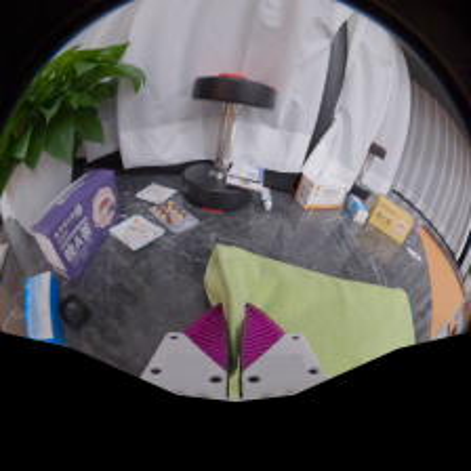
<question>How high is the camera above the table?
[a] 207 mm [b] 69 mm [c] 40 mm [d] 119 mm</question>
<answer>[a]</answer>
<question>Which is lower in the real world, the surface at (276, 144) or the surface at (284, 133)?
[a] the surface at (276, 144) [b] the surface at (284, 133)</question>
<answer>[a]</answer>
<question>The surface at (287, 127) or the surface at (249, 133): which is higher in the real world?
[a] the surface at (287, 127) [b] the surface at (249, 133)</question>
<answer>[a]</answer>
